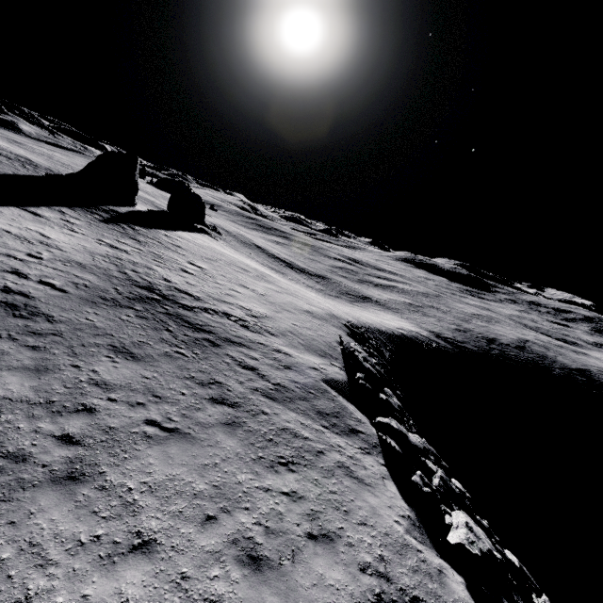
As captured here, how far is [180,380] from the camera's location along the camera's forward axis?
35.5 feet

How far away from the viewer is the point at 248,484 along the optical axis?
784cm

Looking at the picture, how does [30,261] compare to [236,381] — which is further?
[30,261]

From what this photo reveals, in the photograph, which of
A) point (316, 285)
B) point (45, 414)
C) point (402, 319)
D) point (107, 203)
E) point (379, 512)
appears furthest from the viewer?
point (316, 285)

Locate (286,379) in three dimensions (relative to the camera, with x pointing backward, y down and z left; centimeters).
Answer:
(-1356, 350, 66)

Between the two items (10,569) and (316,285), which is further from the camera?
(316,285)

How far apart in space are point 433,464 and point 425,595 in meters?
6.14

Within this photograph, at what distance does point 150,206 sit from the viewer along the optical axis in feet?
157

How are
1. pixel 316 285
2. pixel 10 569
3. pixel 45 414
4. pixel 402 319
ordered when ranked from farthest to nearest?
1. pixel 316 285
2. pixel 402 319
3. pixel 45 414
4. pixel 10 569

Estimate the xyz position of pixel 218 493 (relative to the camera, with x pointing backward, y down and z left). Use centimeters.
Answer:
(-733, 466, 203)

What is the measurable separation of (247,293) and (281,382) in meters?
11.9

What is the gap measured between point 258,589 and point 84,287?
14.2m

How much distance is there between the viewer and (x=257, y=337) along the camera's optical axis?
16.7m

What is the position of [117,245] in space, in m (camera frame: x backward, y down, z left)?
(-22.08, -4.11, 13.49)

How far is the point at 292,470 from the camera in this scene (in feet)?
28.8

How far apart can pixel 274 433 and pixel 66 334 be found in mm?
8271

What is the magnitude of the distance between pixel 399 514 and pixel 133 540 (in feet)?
22.8

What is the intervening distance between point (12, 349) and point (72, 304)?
12.3ft

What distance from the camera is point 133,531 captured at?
5.95 m

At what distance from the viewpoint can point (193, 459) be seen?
7.99 meters

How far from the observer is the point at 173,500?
6.79 m

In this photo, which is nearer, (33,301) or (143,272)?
(33,301)

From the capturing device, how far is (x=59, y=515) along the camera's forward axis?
5781 millimetres
